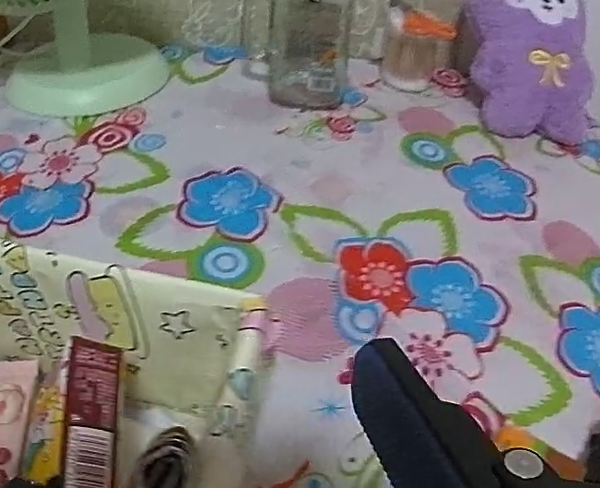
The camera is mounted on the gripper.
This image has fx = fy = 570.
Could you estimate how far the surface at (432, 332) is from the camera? 34.0 cm
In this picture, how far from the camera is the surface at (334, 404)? 29.6 cm
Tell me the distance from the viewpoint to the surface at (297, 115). 52.2 cm
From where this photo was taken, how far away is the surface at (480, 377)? 31.6 cm
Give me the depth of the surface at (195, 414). 25.3 cm
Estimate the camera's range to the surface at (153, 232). 38.3 cm
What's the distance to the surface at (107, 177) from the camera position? 42.5 cm
